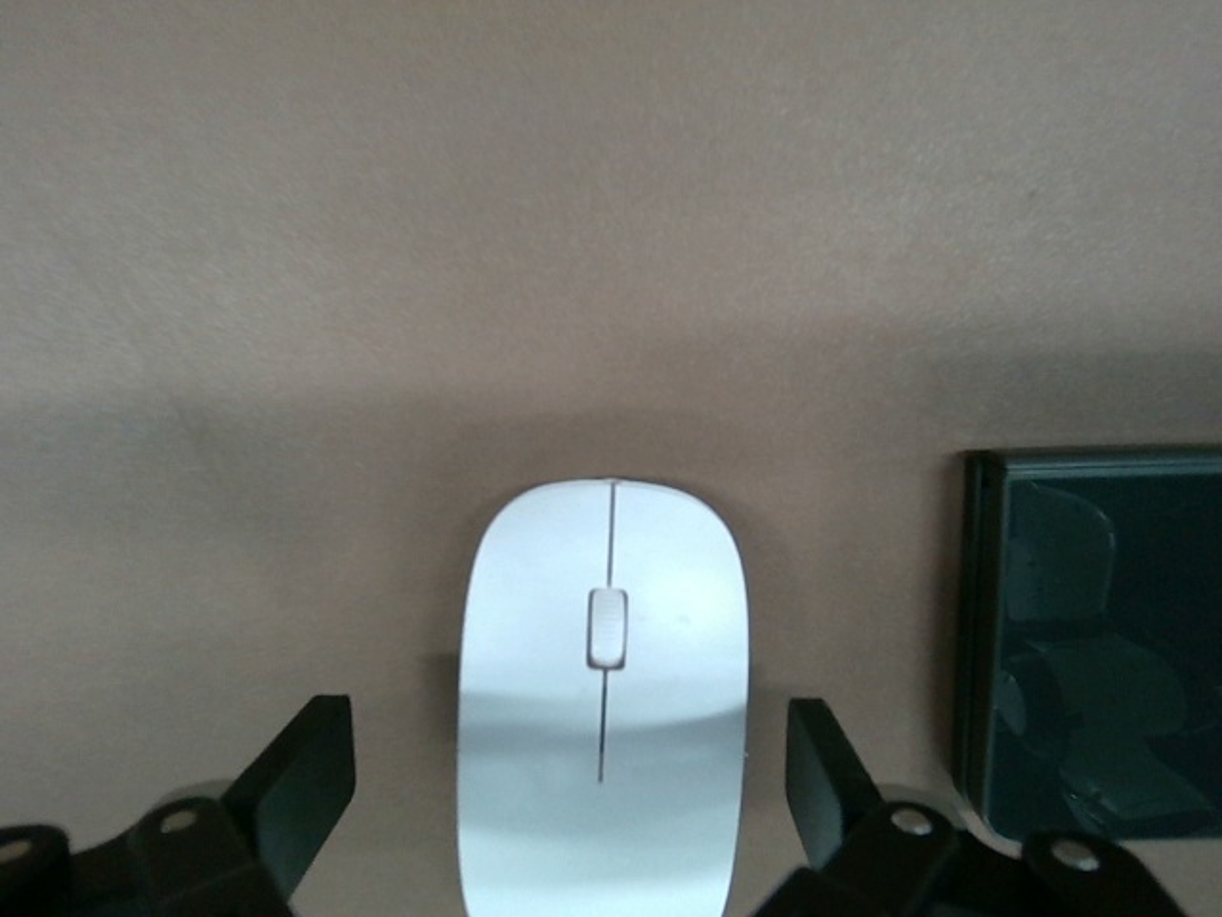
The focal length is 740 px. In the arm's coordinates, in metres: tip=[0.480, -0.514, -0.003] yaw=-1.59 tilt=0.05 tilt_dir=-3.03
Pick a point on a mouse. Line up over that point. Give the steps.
Mouse: at (604, 663)
Where the gripper would land: (570, 746)
Gap right in the image ≈ 0.007 m
Gap up in the image ≈ 0.027 m
Image right, in the arm's axes = (cos(yaw), sin(yaw)) = (cos(-1.59), sin(-1.59)) = (-0.019, -1.000)
Image up, in the arm's axes = (-sin(yaw), cos(yaw)) = (1.000, -0.019)
Move = gap right × image right + gap up × image up = 0.007 × (-0.019, -1.000) + 0.027 × (1.000, -0.019) = (0.027, -0.008) m
Target = tip + move = (0.480, -0.514) + (0.027, -0.008) = (0.507, -0.522) m
Distance to move = √(0.027² + (-0.008)²) = 0.028 m
Lined up before the move (within 0.02 m)? 0.028 ≥ 0.02, so no
